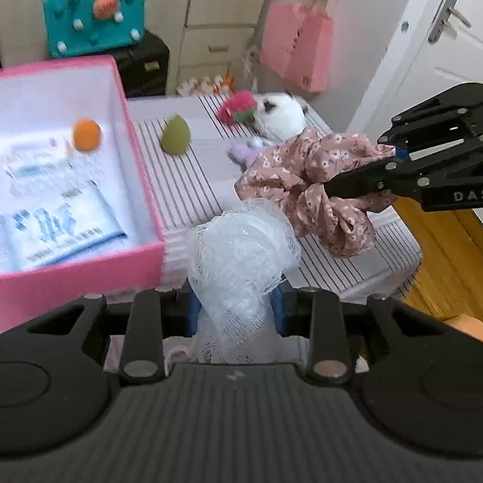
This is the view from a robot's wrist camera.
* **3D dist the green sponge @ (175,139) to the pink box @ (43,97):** 18.7 centimetres
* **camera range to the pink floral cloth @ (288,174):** 21.7 centimetres
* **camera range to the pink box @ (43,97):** 34.9 centimetres
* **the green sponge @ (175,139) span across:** 3.7 centimetres
